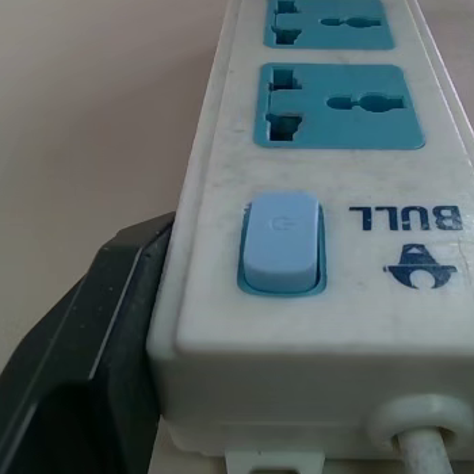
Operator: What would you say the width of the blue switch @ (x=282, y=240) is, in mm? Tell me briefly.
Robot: 11mm
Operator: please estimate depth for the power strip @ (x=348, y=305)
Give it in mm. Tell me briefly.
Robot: Estimated at 72mm.
